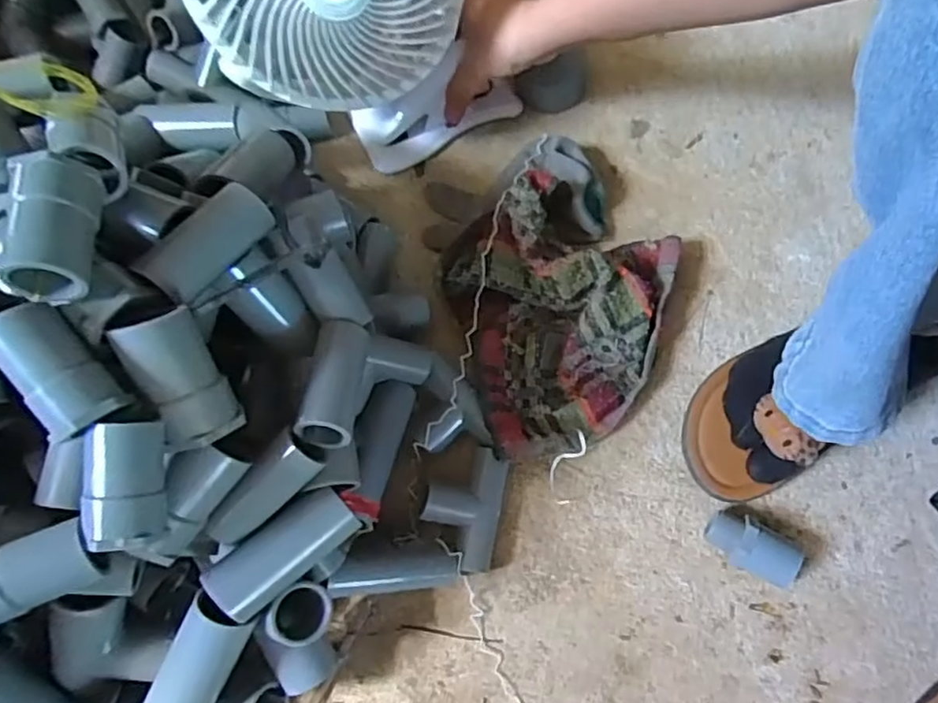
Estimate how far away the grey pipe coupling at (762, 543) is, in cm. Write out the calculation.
Edge pixels: (709, 521), (800, 576)
Real span ≈ 7.6 cm
Apparent span = √((800 − 709)² + (576 − 521)²) = 106 px
Focal length ≈ 630 px
Depth = focal length × real span / apparent span = 630 × 7.6 / 106 = 45.2 cm
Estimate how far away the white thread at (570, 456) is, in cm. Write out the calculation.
Edge pixels: (585, 436), (549, 483)
Real span ≈ 4.5 cm
Apparent span = √((585 − 549)² + (483 − 436)²) = 59 px
Depth = focal length × real span / apparent span = 630 × 4.5 / 59 = 48.1 cm
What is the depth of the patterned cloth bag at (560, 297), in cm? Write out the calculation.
Edge pixels: (556, 136), (556, 453)
Real span ≈ 24.5 cm
Apparent span = 453 − 136 = 317 px
Depth = focal length × real span / apparent span = 630 × 24.5 / 317 = 48.7 cm
